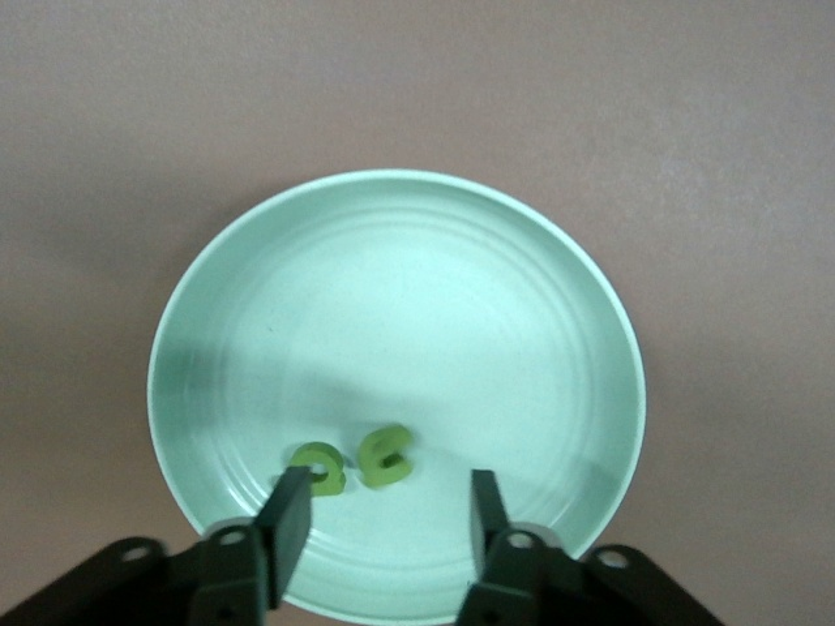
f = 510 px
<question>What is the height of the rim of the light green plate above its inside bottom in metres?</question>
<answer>0.023</answer>
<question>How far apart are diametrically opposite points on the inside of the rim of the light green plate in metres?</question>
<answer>0.178</answer>
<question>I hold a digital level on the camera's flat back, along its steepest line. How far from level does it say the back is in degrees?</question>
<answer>13</answer>
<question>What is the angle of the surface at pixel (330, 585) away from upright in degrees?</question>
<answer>38</answer>
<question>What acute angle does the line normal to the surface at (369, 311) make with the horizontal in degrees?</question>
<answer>87</answer>
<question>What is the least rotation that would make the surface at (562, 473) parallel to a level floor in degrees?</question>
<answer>19</answer>
